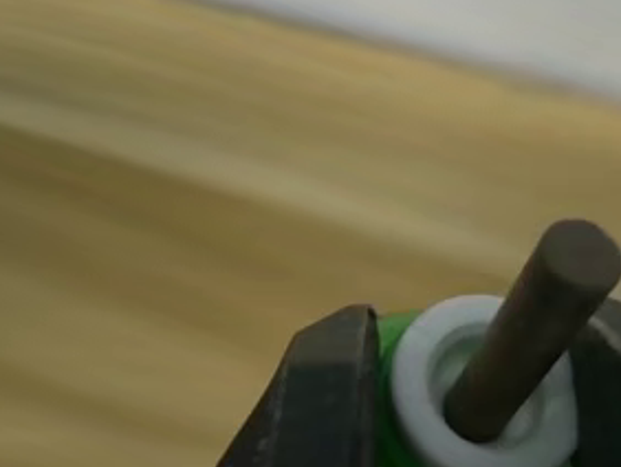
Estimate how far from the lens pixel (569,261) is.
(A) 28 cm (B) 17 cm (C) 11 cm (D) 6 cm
D
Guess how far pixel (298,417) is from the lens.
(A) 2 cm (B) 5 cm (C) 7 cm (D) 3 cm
C
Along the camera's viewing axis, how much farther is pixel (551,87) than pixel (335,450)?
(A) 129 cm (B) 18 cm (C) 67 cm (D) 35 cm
B
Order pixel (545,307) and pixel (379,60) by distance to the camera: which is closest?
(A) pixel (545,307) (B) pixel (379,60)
A
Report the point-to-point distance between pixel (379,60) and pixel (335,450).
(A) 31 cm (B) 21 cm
B
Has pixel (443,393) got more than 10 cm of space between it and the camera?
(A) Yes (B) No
B
